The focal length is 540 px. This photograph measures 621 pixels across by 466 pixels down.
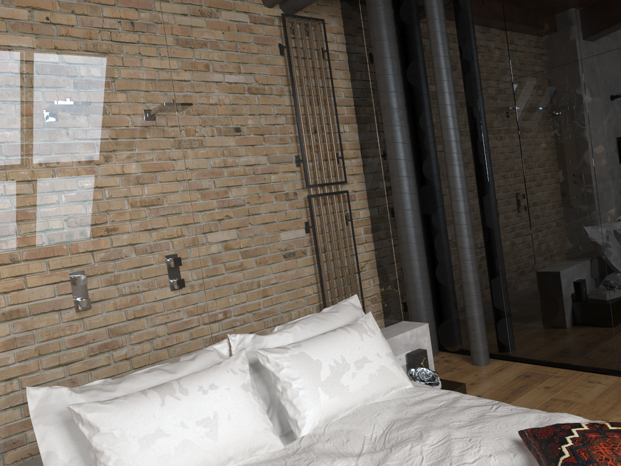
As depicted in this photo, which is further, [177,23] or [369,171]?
[369,171]

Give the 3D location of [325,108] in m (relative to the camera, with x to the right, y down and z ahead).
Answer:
(0.09, -0.75, 3.25)

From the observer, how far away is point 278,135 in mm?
3015

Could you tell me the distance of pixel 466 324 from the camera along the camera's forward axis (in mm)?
4288

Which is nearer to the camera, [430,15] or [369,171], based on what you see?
[369,171]

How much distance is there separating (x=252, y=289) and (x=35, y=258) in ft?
3.49

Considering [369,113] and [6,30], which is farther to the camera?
[369,113]

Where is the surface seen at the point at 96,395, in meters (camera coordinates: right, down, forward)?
(-0.81, 0.61, 2.03)

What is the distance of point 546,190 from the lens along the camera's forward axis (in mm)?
3634

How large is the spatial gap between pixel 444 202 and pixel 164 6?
258 cm

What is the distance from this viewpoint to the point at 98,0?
242 cm

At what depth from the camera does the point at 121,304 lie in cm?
241

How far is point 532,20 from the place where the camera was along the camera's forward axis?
3.54 meters

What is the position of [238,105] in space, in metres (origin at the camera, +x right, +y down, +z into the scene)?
(-0.39, -0.68, 2.86)

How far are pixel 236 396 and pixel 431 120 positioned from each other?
9.63 ft

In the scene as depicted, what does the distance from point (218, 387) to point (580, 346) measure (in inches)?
104

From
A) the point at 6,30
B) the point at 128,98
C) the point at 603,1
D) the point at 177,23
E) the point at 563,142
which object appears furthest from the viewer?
the point at 563,142

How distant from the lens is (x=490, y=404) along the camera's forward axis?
2.32 meters

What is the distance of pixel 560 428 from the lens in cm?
172

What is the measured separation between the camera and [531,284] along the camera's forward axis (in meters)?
3.81

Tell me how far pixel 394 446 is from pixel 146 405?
93cm

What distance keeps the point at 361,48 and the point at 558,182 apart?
1572 mm

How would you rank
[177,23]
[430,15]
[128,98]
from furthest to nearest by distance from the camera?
[430,15]
[177,23]
[128,98]
